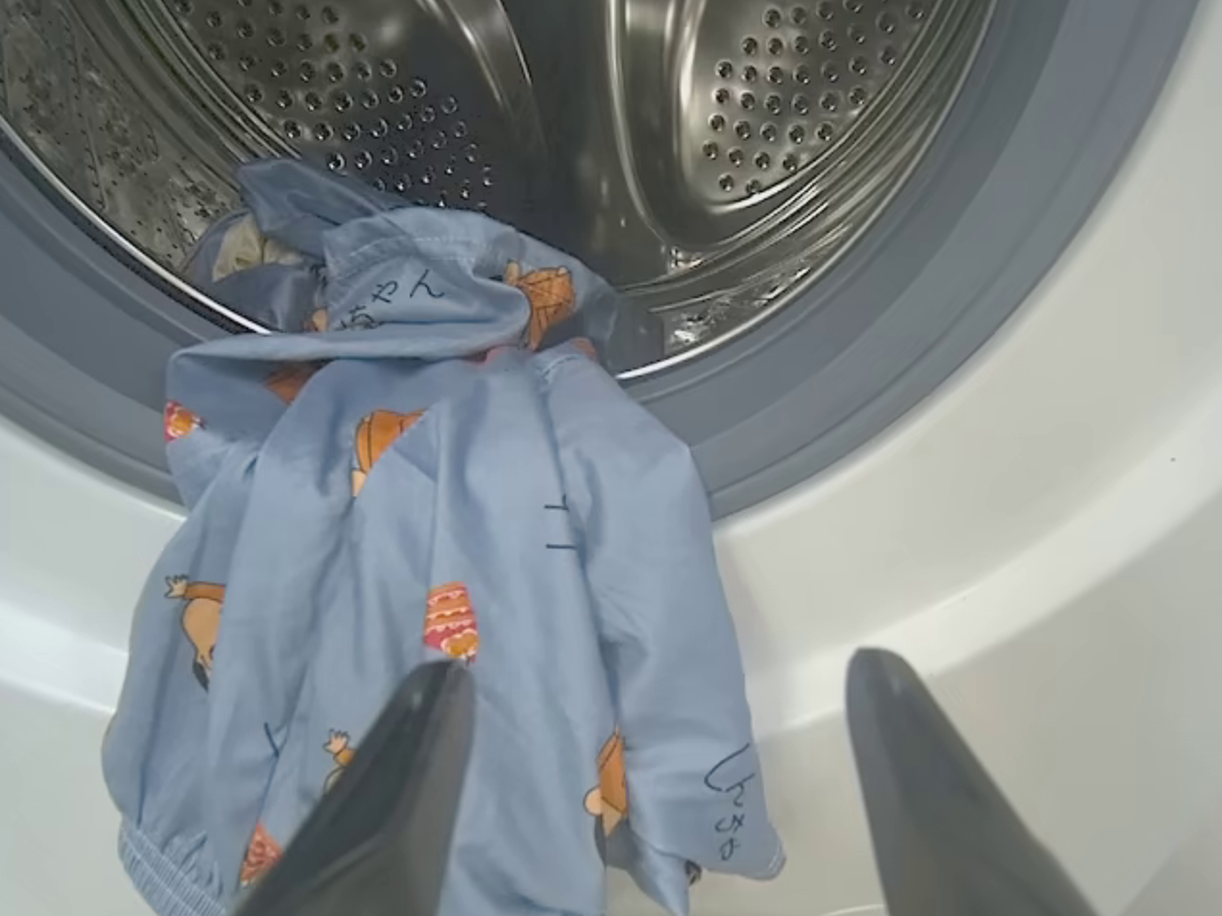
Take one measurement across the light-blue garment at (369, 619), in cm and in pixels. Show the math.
Physical size ≈ 16.7 cm
Edges: (148, 582), (744, 684)
Apparent size = sqrt((744 - 148)^2 + (684 - 582)^2) = 605 px
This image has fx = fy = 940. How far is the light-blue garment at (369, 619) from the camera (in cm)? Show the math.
Depth = focal length * physical size / apparent size = 940 * 16.7 / 605 = 25.9 cm
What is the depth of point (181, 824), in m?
0.261
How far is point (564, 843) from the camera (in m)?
0.243
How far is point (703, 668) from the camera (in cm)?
26.2
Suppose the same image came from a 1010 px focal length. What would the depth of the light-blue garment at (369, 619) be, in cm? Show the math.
Depth = focal length * physical size / apparent size = 1010 * 16.7 / 605 = 27.9 cm
